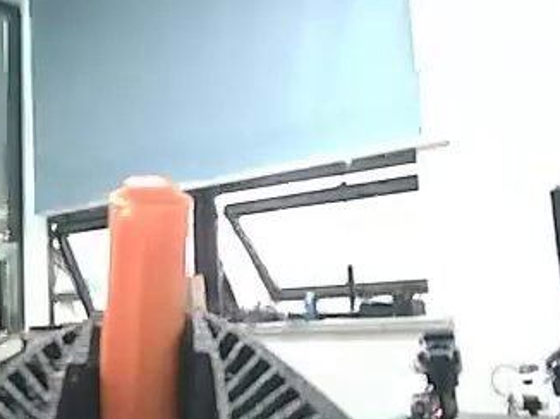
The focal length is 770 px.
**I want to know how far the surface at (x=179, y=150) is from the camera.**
282.2cm

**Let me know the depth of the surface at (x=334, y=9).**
246.6cm

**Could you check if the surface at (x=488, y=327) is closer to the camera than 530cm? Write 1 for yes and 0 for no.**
1

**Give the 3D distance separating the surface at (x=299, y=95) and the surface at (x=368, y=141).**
30.3cm

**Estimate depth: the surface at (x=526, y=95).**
212.7cm

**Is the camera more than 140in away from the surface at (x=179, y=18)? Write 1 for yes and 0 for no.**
0

